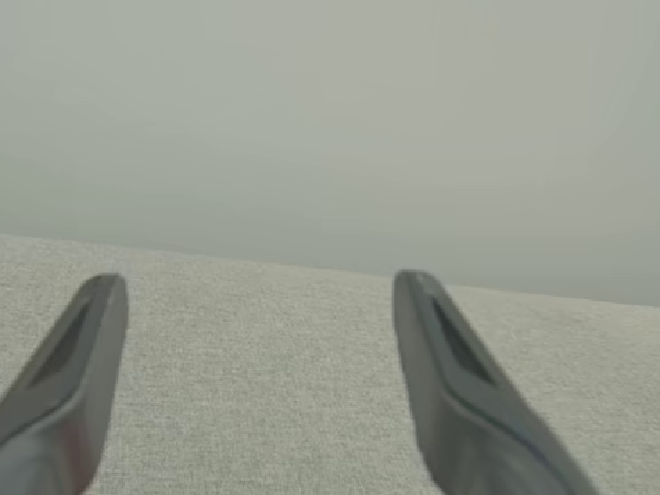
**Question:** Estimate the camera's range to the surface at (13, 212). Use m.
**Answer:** 0.669 m from the camera.

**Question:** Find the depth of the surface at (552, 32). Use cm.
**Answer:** Roughly 70.6 cm from the viewpoint.

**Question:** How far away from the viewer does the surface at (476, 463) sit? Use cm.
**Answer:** About 7.9 cm from the camera.

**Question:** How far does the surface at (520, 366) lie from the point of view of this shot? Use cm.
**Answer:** The depth is 44.3 cm.

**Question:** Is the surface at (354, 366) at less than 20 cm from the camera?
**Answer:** no

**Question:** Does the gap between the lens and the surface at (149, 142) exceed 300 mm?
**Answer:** yes

